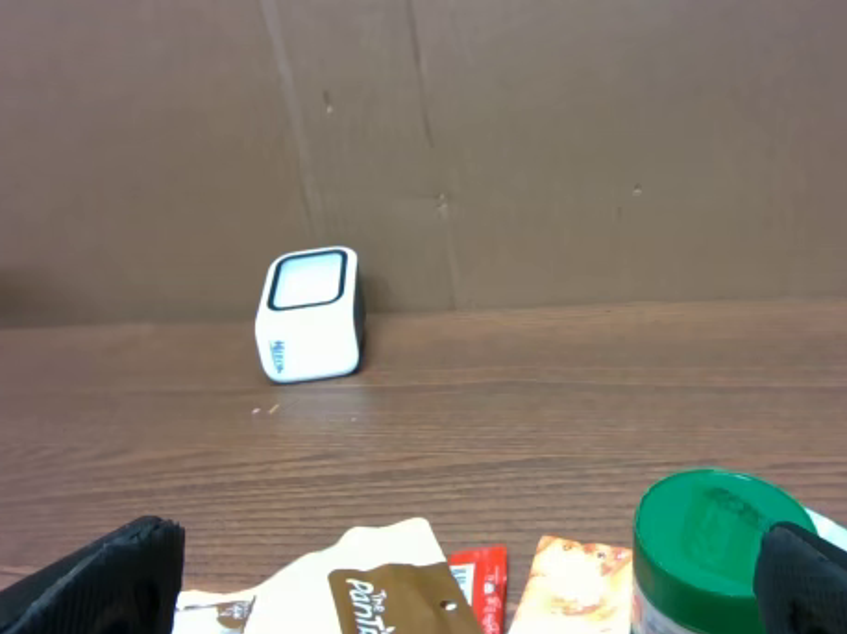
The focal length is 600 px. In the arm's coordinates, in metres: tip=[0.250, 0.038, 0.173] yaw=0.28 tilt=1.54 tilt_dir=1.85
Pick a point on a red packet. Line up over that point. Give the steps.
Red packet: pixel (479, 564)
Where the gripper would land: below the image
Error right in the image ≈ -0.018 m
Error up in the image ≈ 0.161 m
Image right, in the arm's axes = (cos(yaw), sin(yaw)) = (cos(0.28), sin(0.28)) = (0.961, 0.276)
Image up, in the arm's axes = (-sin(yaw), cos(yaw)) = (-0.276, 0.961)
Move = error right × image right + error up × image up = -0.018 × (0.961, 0.276) + 0.161 × (-0.276, 0.961) = (-0.062, 0.150) m
New position = tip + move = (0.250, 0.038) + (-0.062, 0.150) = (0.188, 0.188) m
Length of the move = √((-0.062)² + 0.150²) = 0.162 m
Lined up before the move (within 0.02 m)? 0.162 ≥ 0.02, so no
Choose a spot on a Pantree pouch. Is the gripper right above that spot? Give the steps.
Pantree pouch: pixel (363, 607)
Where the gripper would land: below the image
Error right in the image ≈ -0.073 m
Error up in the image ≈ 0.127 m
Image right, in the arm's axes = (cos(yaw), sin(yaw)) = (cos(0.28), sin(0.28)) = (0.961, 0.276)
Image up, in the arm's axes = (-sin(yaw), cos(yaw)) = (-0.276, 0.961)
Move = error right × image right + error up × image up = -0.073 × (0.961, 0.276) + 0.127 × (-0.276, 0.961) = (-0.105, 0.102) m
New position = tip + move = (0.250, 0.038) + (-0.105, 0.102) = (0.145, 0.140) m
Length of the move = √((-0.105)² + 0.102²) = 0.146 m
Lined up (within 0.02 m)? 0.146 ≥ 0.02, so no
